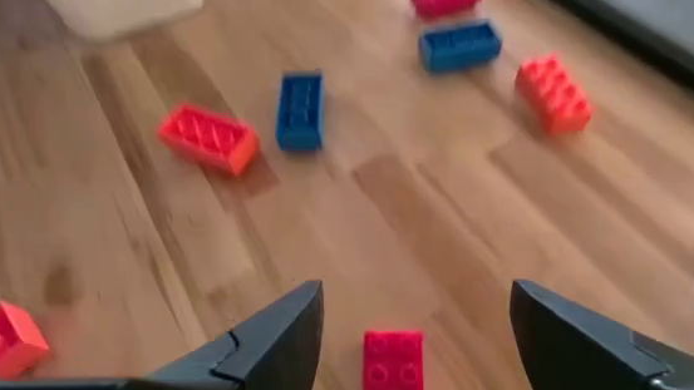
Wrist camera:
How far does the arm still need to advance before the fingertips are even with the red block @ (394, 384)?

Roughly 6.6cm.

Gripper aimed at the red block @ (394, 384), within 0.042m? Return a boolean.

false

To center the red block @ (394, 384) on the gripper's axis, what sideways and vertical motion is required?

0.5cm to the left and 8.9cm down.

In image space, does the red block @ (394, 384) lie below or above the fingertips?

Below.

